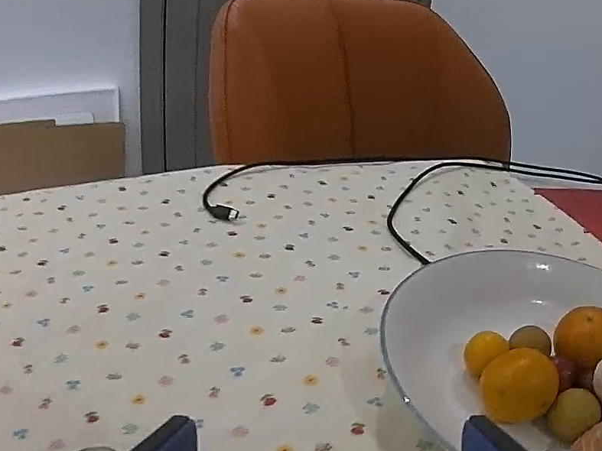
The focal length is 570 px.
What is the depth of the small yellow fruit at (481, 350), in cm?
31.0
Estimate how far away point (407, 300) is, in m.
0.305
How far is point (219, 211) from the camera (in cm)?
44.0
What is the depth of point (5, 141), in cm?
140.6
